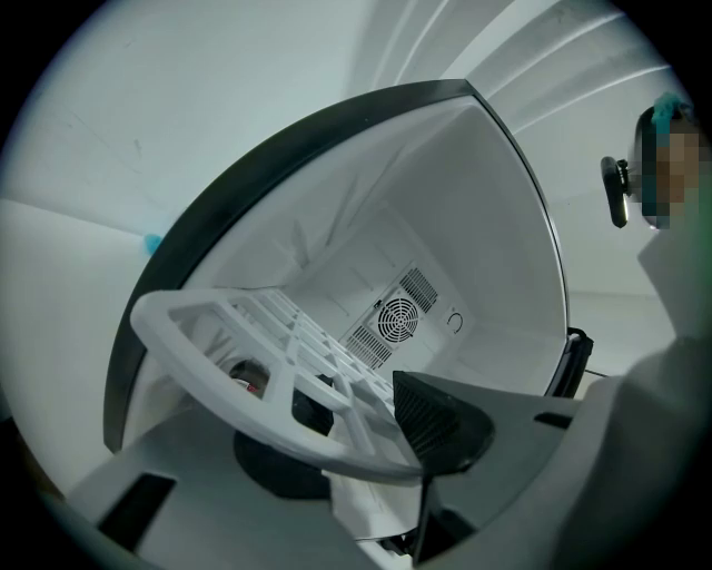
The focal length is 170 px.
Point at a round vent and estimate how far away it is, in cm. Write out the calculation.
Pixel: (398, 320)
Opposite edges: (397, 297), (397, 342)
Size in the image = 342 − 297 = 45 px
Real size ≈ 8.3 cm
Distance from the camera = focal length × real size ÷ size in the image = 170 × 8.3 ÷ 45 = 31.4 cm
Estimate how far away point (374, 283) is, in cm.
27.2
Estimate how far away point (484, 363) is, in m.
0.26
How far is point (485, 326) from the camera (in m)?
0.31
